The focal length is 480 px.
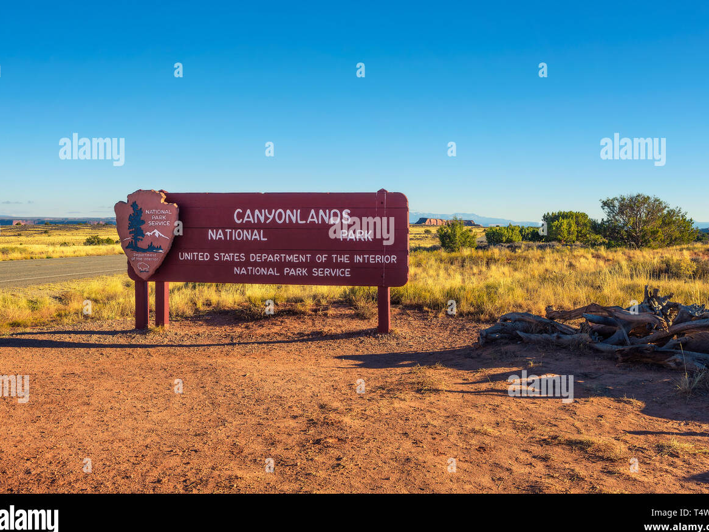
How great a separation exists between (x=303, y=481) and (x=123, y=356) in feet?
17.3

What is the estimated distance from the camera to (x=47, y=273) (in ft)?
65.6

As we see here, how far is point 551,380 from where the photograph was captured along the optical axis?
5.71m

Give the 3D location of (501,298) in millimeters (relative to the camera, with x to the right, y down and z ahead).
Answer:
(3314, 739, 10851)

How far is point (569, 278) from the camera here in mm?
13407

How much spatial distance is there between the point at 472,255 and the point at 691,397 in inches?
762

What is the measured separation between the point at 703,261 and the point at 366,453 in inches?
669

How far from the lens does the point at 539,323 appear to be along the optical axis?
7675 millimetres

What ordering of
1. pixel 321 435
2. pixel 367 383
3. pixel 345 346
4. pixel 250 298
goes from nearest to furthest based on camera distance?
pixel 321 435, pixel 367 383, pixel 345 346, pixel 250 298

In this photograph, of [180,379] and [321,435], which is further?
[180,379]

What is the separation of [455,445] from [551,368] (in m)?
2.93

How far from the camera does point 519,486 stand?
3229 millimetres

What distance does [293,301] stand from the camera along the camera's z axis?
1181 centimetres

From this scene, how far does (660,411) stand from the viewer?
475 centimetres

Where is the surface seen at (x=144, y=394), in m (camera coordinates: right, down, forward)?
(-2.40, 1.47, 5.61)

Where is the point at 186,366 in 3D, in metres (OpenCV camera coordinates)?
(-2.39, 1.42, 6.94)

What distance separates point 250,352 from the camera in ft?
25.8

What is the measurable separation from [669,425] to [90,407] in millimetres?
5684

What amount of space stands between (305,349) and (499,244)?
2811 centimetres

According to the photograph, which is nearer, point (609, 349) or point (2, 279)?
point (609, 349)

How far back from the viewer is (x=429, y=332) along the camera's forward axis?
9045 millimetres
